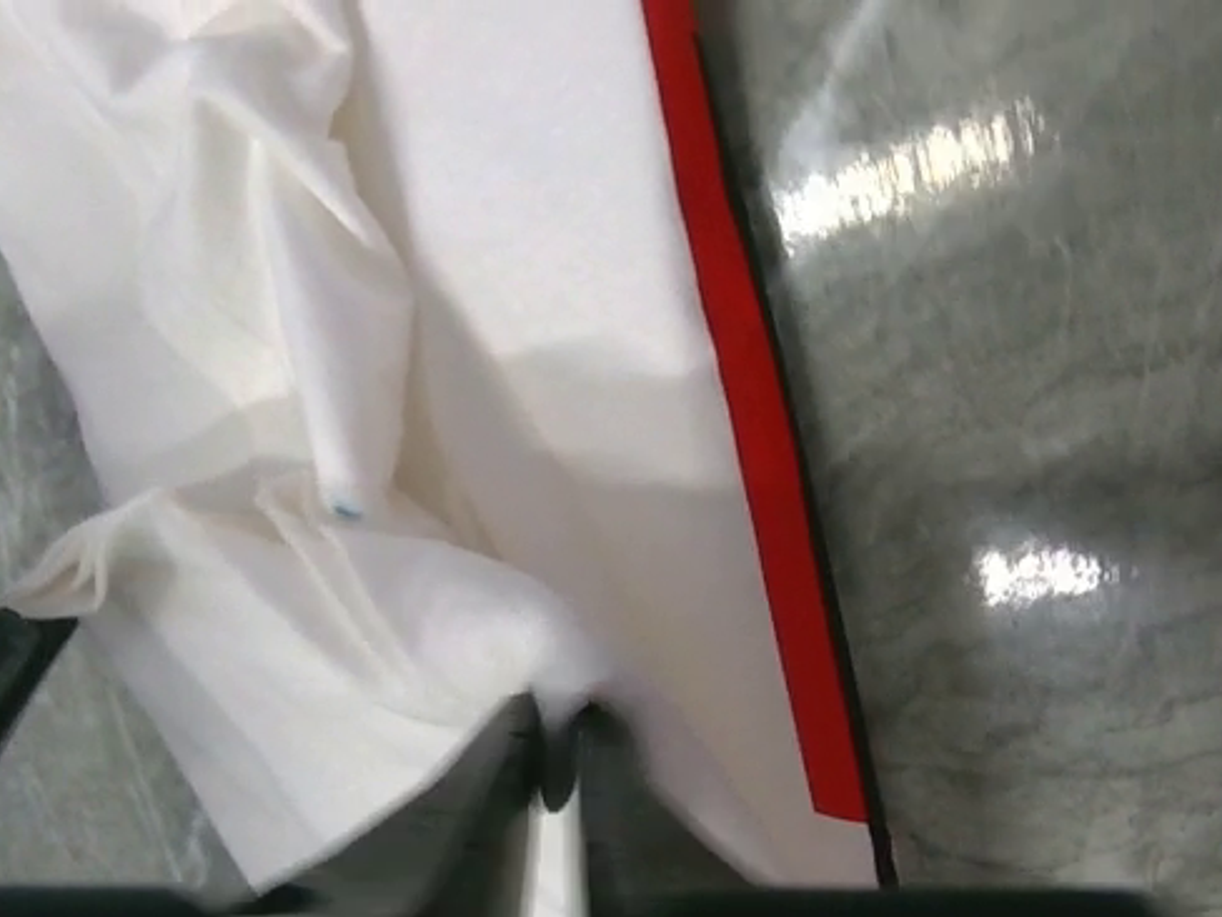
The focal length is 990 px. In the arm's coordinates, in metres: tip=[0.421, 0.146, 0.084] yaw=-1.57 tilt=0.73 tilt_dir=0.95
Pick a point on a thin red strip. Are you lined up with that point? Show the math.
Thin red strip: pixel (765, 444)
Going straight down, the gripper lands at: (756, 571)
Gap right in the image ≈ 0.002 m
Gap up in the image ≈ 0.027 m
Image right, in the arm's axes = (cos(yaw), sin(yaw)) = (cos(-1.57), sin(-1.57)) = (0.001, -1.000)
Image up, in the arm's axes = (-sin(yaw), cos(yaw)) = (1.000, 0.001)
Move = gap right × image right + gap up × image up = 0.002 × (0.001, -1.000) + 0.027 × (1.000, 0.001) = (0.027, -0.002) m
Goal = tip + move = (0.421, 0.146) + (0.027, -0.002) = (0.448, 0.144) m
Length of the move = √(0.027² + (-0.002)²) = 0.027 m
Lined up (within 0.02 m)? 0.027 ≥ 0.02, so no
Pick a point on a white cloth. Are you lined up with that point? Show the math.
White cloth: pixel (349, 261)
Going straight down, the gripper lands at: (756, 571)
Gap right in the image ≈ -0.092 m
Gap up in the image ≈ 0.053 m
Image right, in the arm's axes = (cos(yaw), sin(yaw)) = (cos(-1.57), sin(-1.57)) = (0.001, -1.000)
Image up, in the arm's axes = (-sin(yaw), cos(yaw)) = (1.000, 0.001)
Move = gap right × image right + gap up × image up = -0.092 × (0.001, -1.000) + 0.053 × (1.000, 0.001) = (0.053, 0.092) m
Goal = tip + move = (0.421, 0.146) + (0.053, 0.092) = (0.474, 0.238) m
Length of the move = √(0.053² + 0.092²) = 0.106 m
Lined up (within 0.02 m)? 0.106 ≥ 0.02, so no
